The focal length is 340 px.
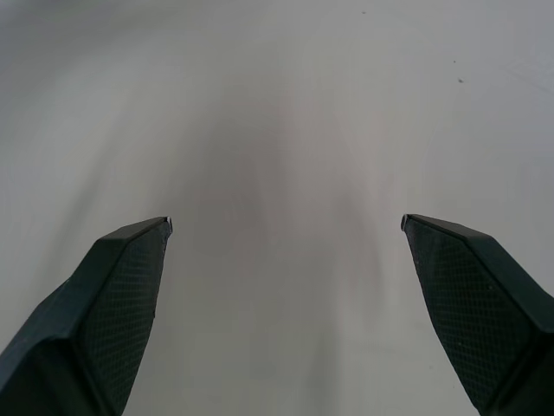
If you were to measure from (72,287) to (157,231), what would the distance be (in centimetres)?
3.2

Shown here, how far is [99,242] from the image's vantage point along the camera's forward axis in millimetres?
73

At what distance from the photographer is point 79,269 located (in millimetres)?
65

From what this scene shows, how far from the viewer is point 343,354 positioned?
0.13 metres

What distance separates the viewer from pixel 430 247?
0.09 m

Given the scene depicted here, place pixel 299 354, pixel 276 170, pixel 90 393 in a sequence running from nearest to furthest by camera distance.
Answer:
pixel 90 393 → pixel 299 354 → pixel 276 170

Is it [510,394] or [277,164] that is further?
[277,164]

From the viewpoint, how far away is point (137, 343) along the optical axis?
0.245 feet

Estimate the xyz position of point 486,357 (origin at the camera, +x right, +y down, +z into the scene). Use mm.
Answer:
(41, 29, 65)

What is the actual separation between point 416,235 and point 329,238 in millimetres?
64

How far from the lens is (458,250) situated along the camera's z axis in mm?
74

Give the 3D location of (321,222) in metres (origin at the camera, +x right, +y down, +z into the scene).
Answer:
(0.023, 0.007, 0.162)

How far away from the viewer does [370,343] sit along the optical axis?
0.13 meters

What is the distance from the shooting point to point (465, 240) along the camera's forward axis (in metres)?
0.07

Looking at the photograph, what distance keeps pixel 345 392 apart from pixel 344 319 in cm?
2.6

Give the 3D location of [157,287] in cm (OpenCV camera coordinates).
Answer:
(-3.1, 2.1, 9.1)

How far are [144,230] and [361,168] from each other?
127 mm

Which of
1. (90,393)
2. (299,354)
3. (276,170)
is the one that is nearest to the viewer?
(90,393)

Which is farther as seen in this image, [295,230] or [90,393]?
[295,230]

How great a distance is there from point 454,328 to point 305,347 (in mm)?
69

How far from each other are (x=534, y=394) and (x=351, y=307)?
3.28 inches

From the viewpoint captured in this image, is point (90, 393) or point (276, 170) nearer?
point (90, 393)

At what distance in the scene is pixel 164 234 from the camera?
99 mm
